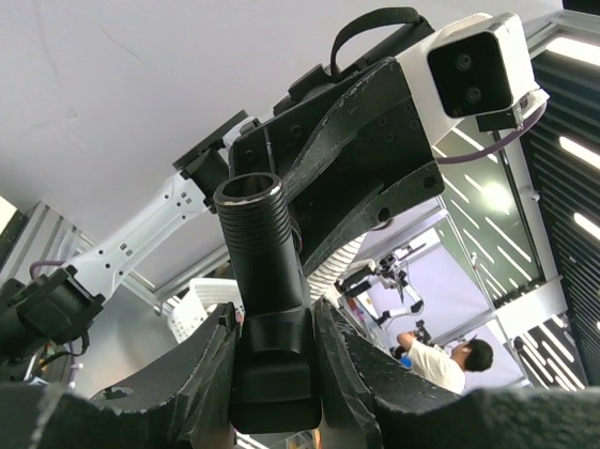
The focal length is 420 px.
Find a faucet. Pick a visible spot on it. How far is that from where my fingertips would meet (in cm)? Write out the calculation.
Where the fingertips would meet: at (278, 311), depth ≈ 14.9 cm
Faucet: at (259, 246), depth ≈ 13.3 cm
Ahead = object depth - fingertip depth = 13.3 - 14.9 = -1.6 cm
Right of the fingertips ≈ -0.6 cm
Down from the fingertips ≈ -2.2 cm
Total distance = sqrt(ahead^2 + right^2 + down^2) = sqrt((-1.6)^2 + (-0.6)^2 + (-2.2)^2) = 2.8 cm
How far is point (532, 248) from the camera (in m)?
4.67
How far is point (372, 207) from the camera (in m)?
0.24
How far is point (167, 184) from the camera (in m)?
0.57
